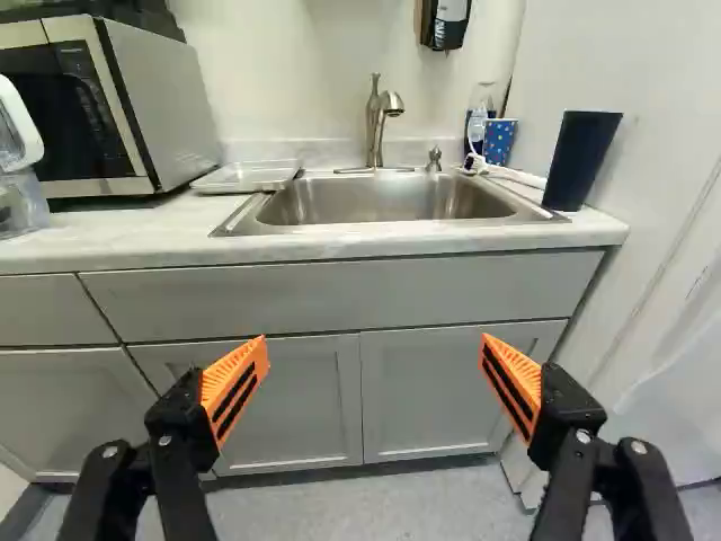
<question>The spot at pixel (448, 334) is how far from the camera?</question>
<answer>Approx. 55.9 cm.</answer>
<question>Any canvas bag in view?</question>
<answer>No.</answer>
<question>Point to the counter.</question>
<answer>(148, 251)</answer>
